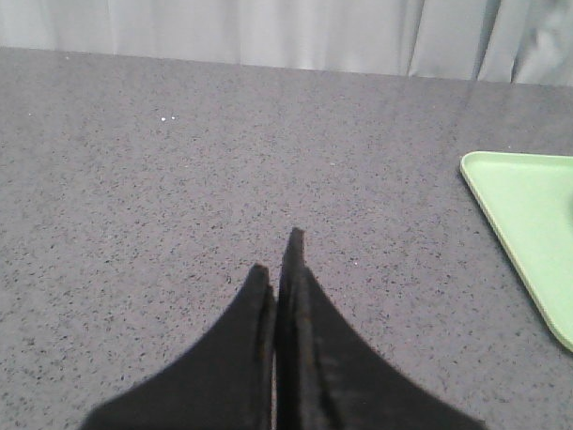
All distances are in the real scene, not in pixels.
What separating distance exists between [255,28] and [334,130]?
222 millimetres

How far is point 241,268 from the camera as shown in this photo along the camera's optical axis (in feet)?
1.23

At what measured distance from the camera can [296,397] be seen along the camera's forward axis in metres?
0.08

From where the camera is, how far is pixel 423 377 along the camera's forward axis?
1.019 ft

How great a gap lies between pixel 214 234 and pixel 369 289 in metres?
0.14

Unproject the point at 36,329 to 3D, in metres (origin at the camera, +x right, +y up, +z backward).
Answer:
(-0.169, -0.077, -0.317)

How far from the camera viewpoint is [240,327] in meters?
0.09

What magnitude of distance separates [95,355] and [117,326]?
2.4cm

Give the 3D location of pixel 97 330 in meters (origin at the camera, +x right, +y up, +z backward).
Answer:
(-0.129, -0.079, -0.319)

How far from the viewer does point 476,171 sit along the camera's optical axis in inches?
20.25

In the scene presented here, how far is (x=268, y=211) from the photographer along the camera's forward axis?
433 millimetres

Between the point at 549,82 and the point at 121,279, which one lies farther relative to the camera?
the point at 549,82

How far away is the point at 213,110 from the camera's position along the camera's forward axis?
58.1cm

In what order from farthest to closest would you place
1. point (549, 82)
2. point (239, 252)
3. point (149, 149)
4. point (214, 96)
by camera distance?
point (549, 82) → point (214, 96) → point (149, 149) → point (239, 252)

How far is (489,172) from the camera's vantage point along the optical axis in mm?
516

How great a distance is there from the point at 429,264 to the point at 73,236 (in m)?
0.30

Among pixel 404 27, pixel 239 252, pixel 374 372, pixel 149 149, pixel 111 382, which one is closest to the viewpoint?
pixel 374 372

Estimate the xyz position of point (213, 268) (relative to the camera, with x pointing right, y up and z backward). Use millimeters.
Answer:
(-58, -42, -372)

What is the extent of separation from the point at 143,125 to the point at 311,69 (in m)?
0.29

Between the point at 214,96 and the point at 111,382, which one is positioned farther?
the point at 214,96

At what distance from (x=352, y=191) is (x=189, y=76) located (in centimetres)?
32.9

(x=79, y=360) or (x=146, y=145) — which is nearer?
(x=79, y=360)

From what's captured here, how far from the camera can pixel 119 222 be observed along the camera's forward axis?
1.329 feet
